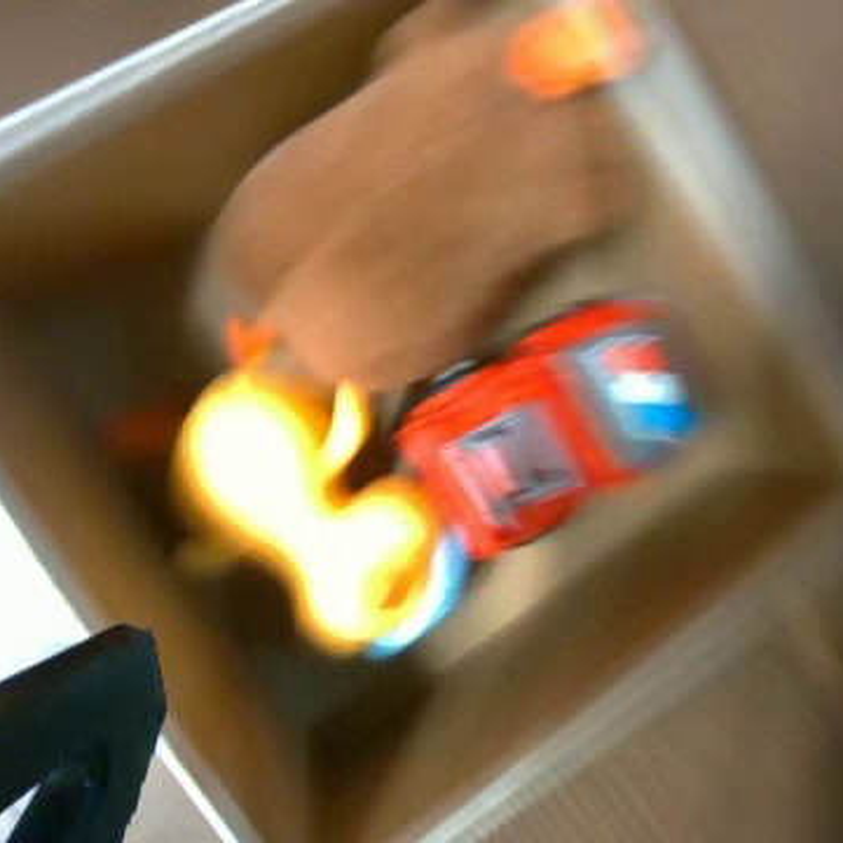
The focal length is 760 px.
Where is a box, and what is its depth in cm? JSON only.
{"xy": [1, 265], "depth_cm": 20.3}
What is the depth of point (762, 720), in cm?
30.7
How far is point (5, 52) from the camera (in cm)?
26.3
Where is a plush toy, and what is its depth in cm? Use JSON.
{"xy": [396, 218], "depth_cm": 18.9}
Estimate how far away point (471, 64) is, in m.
0.201
